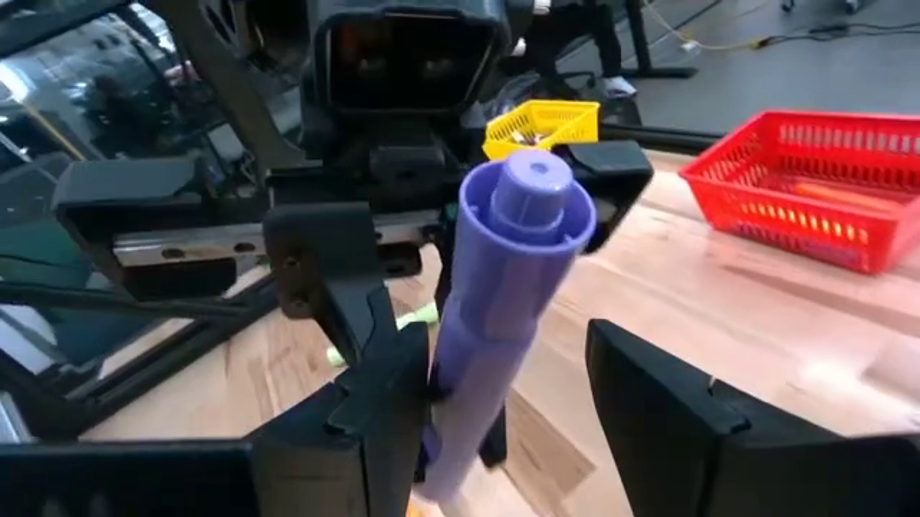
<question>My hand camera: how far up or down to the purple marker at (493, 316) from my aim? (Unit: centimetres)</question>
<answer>up by 2 cm</answer>
